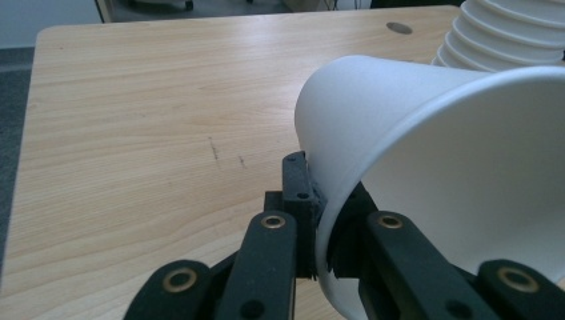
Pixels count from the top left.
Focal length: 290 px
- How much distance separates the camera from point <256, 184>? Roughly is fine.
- 248 mm.
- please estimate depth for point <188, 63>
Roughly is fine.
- 357 mm.
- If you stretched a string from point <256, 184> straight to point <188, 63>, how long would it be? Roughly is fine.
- 202 mm.
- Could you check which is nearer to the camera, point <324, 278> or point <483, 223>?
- Point <324, 278>.
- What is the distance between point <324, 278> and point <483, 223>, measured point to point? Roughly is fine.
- 92 mm.
